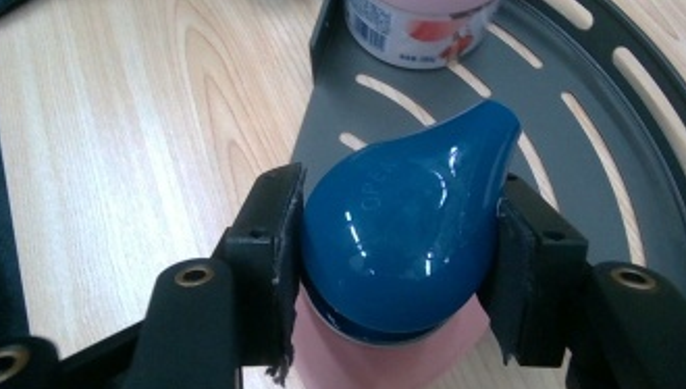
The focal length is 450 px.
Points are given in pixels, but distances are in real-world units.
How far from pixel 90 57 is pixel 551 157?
286 millimetres

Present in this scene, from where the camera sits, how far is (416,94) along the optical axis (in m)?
0.268

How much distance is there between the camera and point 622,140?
257 mm

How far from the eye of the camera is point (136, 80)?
0.274 meters

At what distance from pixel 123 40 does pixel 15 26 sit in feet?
0.245

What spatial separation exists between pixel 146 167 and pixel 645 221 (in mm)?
275

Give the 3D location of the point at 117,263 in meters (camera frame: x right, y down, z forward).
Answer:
(-0.118, 0.036, 0.237)

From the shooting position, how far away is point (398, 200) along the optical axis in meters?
0.087

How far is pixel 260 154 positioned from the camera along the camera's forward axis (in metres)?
0.257

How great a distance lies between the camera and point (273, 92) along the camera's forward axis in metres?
0.271

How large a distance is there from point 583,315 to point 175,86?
0.848ft

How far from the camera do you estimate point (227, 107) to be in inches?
10.54

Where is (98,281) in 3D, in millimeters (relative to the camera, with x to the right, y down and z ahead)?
(-126, 45, 233)

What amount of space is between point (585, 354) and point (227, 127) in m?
0.228

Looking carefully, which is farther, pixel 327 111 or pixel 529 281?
pixel 327 111

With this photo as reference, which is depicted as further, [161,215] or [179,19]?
[179,19]

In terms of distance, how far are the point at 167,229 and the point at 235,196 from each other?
0.040 m

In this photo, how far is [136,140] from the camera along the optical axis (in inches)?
10.25

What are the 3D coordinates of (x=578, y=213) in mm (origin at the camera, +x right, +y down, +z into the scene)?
(127, 10, 243)

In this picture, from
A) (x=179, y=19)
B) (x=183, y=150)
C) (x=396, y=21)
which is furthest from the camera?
(x=179, y=19)

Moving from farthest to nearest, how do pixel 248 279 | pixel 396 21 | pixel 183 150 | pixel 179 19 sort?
1. pixel 179 19
2. pixel 183 150
3. pixel 396 21
4. pixel 248 279

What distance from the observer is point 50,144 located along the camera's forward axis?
10.21 inches

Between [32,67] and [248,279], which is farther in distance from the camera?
[32,67]
